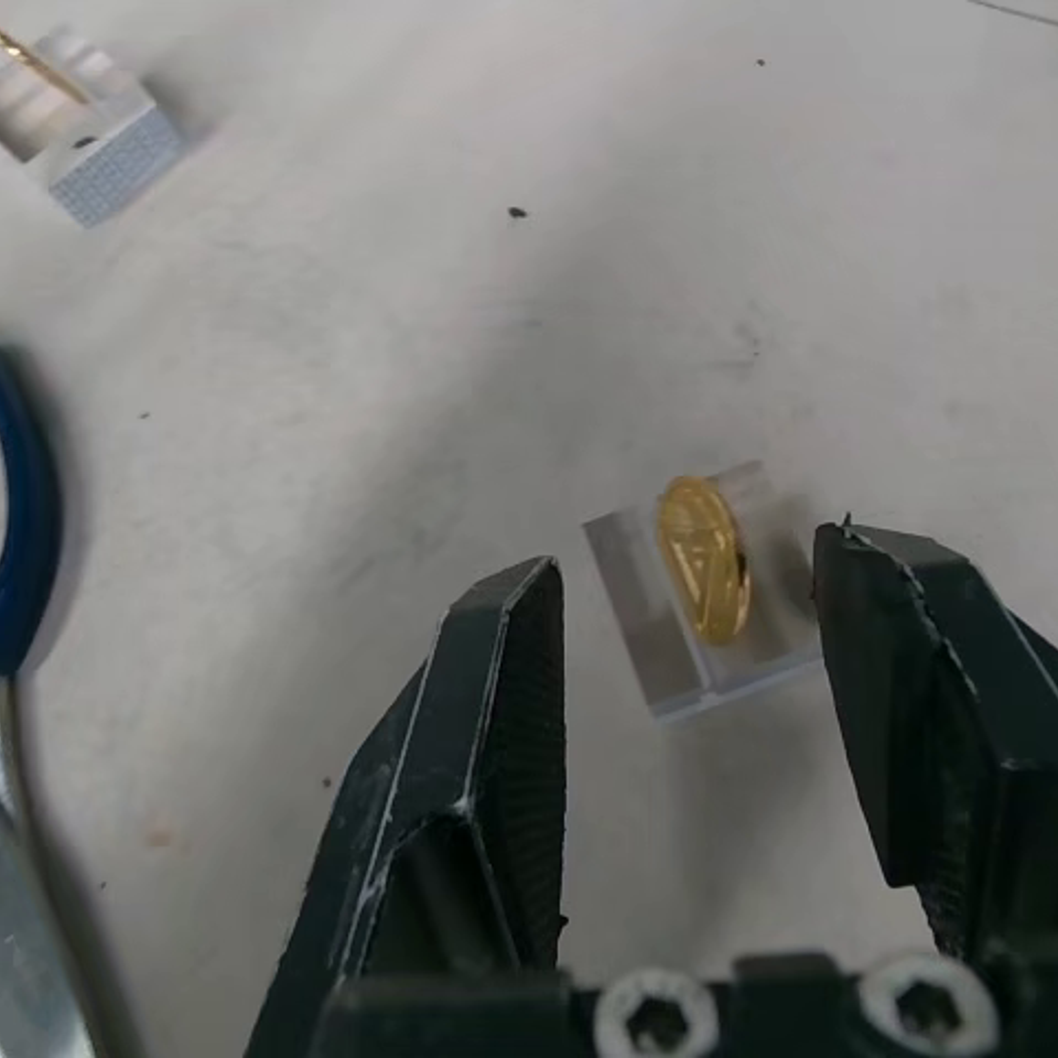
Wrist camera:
Could you estimate how far the gold coin @ (697, 538) is from the camera (centimeters)? Roughly is fine. 13
